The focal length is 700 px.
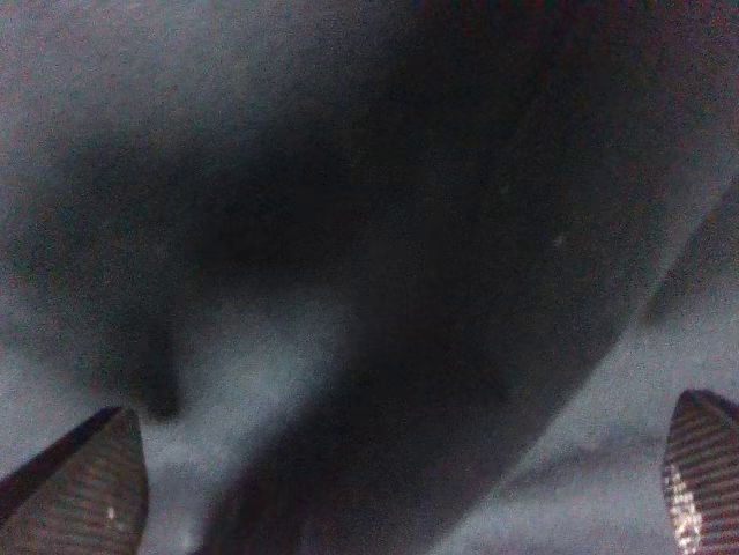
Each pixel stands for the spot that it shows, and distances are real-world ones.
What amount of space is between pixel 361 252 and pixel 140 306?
0.04 metres

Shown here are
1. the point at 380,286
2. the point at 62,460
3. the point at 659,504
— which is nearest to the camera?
the point at 62,460

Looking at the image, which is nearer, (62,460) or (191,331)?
(62,460)

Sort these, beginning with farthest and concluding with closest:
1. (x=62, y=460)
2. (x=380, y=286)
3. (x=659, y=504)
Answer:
(x=659, y=504)
(x=380, y=286)
(x=62, y=460)

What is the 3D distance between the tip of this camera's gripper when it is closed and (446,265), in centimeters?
3.5

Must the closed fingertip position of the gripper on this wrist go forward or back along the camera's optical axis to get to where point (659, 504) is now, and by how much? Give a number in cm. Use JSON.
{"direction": "forward", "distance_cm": 5.7}

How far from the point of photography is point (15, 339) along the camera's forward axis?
126 mm

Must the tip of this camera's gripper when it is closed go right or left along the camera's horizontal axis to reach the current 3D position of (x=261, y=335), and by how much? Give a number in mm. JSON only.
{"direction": "left", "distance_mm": 25}

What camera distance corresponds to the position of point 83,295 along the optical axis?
124 millimetres

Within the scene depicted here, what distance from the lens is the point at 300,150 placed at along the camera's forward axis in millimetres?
117

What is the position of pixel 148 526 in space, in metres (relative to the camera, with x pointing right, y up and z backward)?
(-0.048, -0.051, -0.149)

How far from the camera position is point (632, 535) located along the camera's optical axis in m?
0.18

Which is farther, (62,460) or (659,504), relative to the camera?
(659,504)

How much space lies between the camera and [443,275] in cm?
12.9

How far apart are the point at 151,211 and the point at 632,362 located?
105 millimetres

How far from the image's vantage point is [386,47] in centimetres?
11.0

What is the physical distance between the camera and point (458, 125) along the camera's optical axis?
116 millimetres

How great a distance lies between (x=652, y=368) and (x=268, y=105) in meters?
0.10

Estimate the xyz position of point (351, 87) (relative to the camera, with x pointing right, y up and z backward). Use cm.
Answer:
(-0.4, 3.1, -11.3)

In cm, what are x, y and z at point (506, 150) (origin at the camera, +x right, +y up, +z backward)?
(2.2, 2.2, -11.7)

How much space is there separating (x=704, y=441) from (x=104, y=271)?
103 mm

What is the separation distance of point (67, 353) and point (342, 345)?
0.164 ft

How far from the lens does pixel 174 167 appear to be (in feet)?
0.38

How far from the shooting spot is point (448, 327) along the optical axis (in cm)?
13.4

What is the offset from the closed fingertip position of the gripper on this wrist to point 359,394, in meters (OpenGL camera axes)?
(-0.007, 0.007, -0.017)

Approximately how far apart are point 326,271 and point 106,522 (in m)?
0.05
